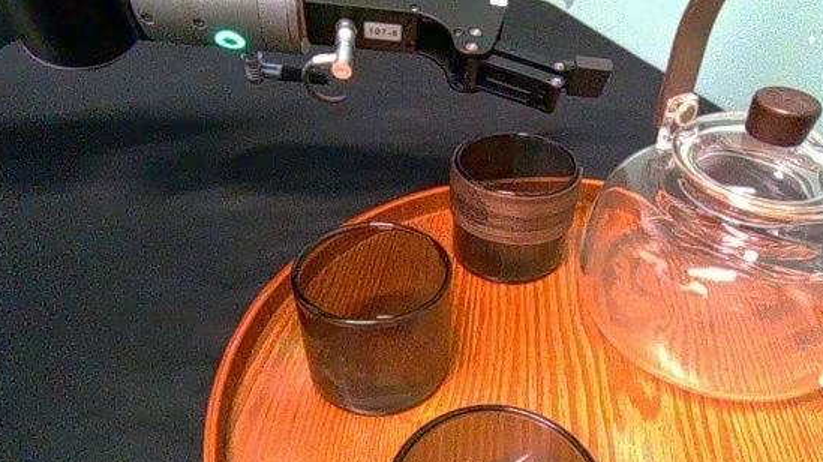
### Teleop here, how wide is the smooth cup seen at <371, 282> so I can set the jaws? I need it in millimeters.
approx. 59 mm

